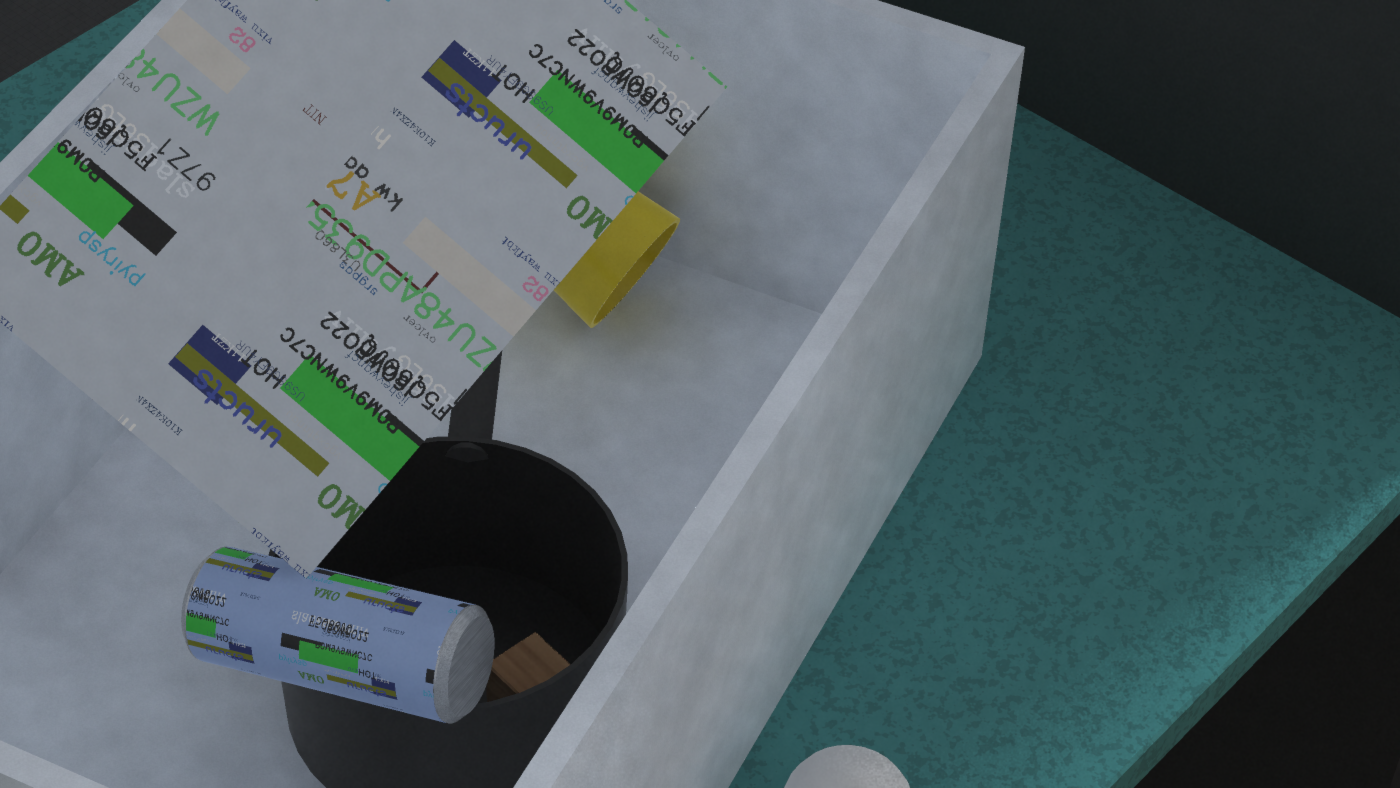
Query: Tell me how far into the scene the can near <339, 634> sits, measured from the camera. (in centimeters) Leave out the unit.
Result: 126
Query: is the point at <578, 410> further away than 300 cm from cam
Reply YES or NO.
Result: NO
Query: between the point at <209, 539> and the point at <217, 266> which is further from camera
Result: point at <209, 539>
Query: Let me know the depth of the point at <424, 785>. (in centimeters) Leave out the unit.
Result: 134
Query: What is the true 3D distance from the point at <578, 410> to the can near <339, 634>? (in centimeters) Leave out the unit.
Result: 33
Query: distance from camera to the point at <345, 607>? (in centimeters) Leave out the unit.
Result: 127
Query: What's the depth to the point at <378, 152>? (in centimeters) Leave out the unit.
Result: 131
